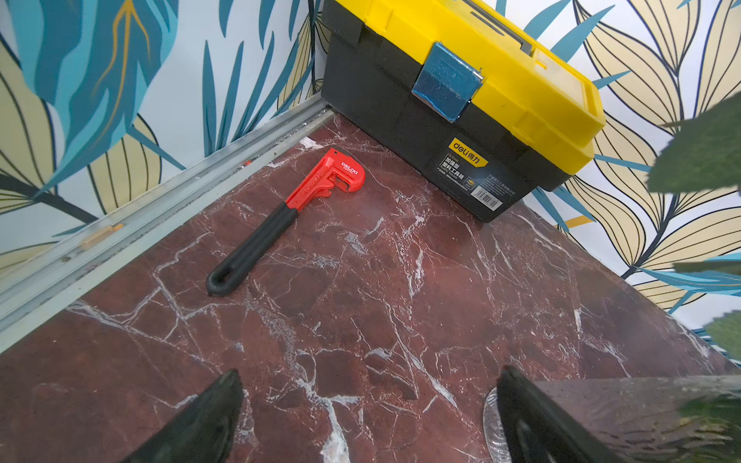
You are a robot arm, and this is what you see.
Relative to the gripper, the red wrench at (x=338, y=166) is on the left.
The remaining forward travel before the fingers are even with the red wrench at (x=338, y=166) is 265 mm.
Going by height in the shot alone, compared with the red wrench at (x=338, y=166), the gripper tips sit lower.
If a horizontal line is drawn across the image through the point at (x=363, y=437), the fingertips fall above it.
